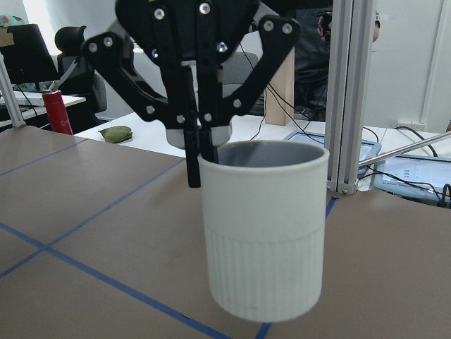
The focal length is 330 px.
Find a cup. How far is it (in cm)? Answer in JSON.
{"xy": [263, 193], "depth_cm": 18.1}
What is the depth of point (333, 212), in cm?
59.5
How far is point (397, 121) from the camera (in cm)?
233.9
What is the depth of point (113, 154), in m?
0.927
